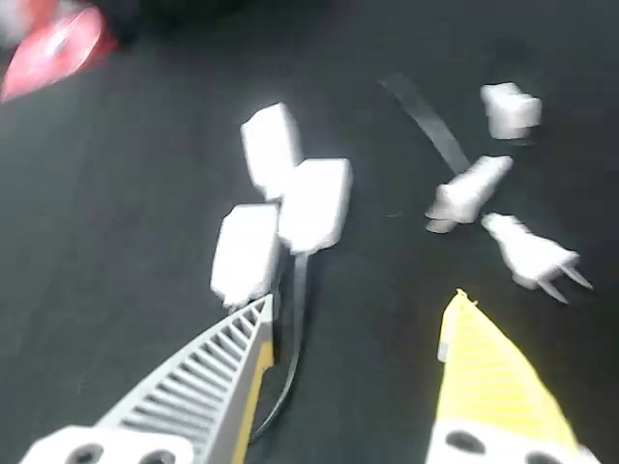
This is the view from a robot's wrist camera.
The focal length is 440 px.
- So how far away from us is the white two-prong plug at (460, 197) in this picture in centimeters?
- 23.1 cm.
- How wide is the white two-prong plug at (460, 197), so I know how far to open the claw in centimeters?
- 2.0 cm.
- The white two-prong plug at (460, 197): how long in centimeters?
- 5.1 cm.
